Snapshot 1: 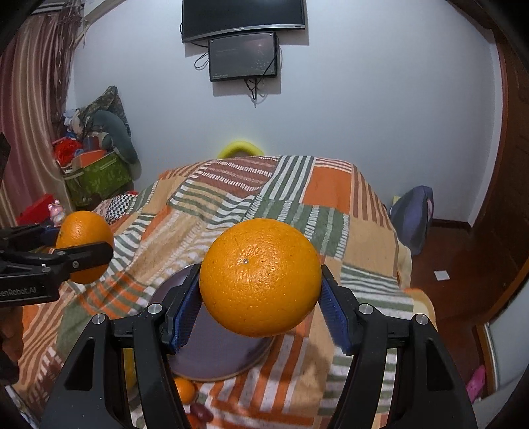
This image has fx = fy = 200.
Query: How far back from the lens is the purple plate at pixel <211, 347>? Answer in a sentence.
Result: The camera is 21.3 centimeters from the purple plate at pixel <211, 347>.
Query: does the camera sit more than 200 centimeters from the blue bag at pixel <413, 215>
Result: no
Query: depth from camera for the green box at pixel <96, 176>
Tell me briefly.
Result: About 107.5 centimeters.
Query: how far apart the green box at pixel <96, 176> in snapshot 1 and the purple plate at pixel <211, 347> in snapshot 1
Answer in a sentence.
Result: I get 145.1 centimeters.
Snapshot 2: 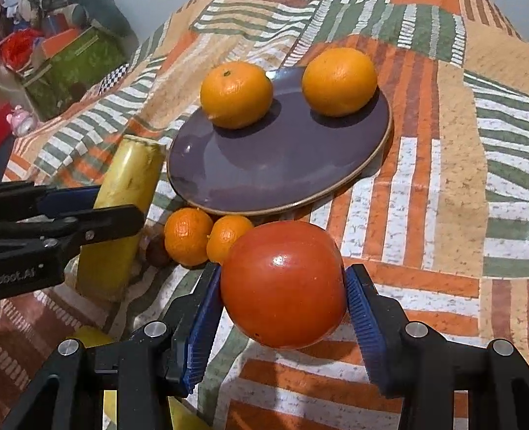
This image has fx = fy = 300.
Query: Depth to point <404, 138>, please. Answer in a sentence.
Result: Point <404, 138> sits about 20.1 centimeters away.
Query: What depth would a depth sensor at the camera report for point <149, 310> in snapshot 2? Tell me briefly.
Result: Depth: 17.6 centimeters.
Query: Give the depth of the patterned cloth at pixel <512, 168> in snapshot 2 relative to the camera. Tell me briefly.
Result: 15.3 centimeters, roughly.
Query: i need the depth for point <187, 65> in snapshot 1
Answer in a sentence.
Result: It's about 94.9 centimeters away.
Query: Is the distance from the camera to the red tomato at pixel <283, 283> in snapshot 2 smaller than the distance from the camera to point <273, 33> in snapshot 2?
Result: yes
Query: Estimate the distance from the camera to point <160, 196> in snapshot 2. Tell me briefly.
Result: Depth: 24.4 centimeters.
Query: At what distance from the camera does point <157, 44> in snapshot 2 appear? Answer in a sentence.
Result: It's 48.9 centimeters away.
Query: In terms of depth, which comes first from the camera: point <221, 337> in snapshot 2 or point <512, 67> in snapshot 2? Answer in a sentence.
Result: Point <221, 337> in snapshot 2 sits closer.
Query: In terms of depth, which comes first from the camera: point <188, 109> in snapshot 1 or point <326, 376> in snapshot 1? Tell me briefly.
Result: Going with point <326, 376> in snapshot 1.
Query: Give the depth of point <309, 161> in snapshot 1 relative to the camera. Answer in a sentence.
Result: Point <309, 161> in snapshot 1 sits about 58.6 centimeters away.
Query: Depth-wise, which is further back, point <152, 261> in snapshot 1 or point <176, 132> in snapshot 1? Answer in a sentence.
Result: Point <176, 132> in snapshot 1, it's more distant.
